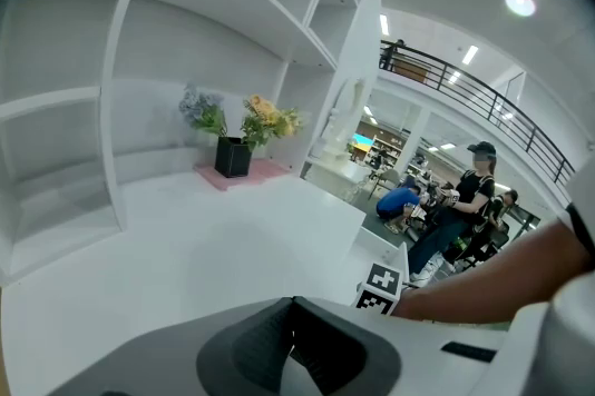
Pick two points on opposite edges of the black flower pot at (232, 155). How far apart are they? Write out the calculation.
Physical span ≈ 11.9 cm
Edge pixels: (216, 155), (251, 159)
Span in pixels = √((251 - 216)² + (159 - 155)²) = 35 px
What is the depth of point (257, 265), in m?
0.310
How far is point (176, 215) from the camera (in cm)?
34.4
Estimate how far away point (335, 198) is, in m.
0.743
